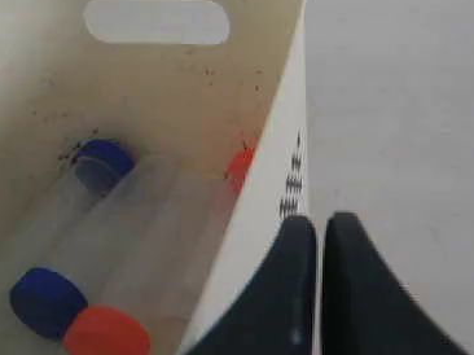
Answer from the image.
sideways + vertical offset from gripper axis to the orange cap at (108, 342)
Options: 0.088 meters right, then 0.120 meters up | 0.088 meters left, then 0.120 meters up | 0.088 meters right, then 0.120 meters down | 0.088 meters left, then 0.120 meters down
0.088 meters left, then 0.120 meters down
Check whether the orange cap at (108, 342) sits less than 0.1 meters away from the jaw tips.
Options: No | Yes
No
